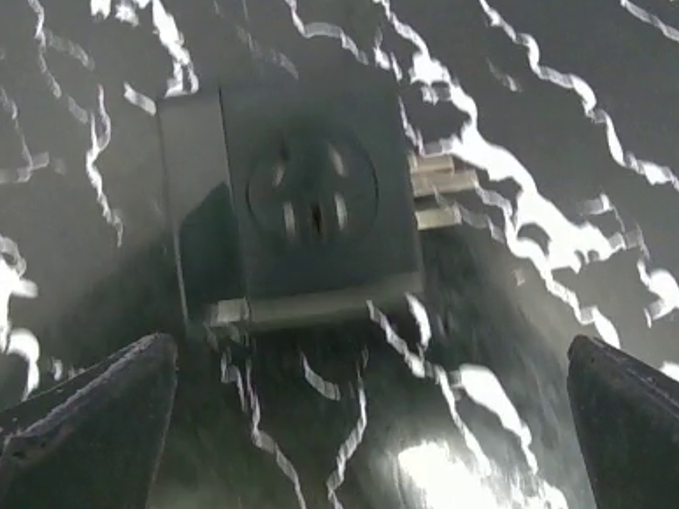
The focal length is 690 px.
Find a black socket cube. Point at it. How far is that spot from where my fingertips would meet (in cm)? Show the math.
Where the fingertips would meet: at (369, 355), depth: about 14.9 cm
Black socket cube: at (290, 186), depth: about 16.3 cm
Forward = object depth - fingertip depth = 16.3 - 14.9 = 1.4 cm
Right of the fingertips: about -1.9 cm
Down from the fingertips: about -3.8 cm
Total distance = sqrt(forward^2 + right^2 + down^2) = sqrt(1.4^2 + (-1.9)^2 + (-3.8)^2) = 4.5 cm
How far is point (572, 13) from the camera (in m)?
0.234
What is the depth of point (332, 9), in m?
0.228
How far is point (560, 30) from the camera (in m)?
0.233
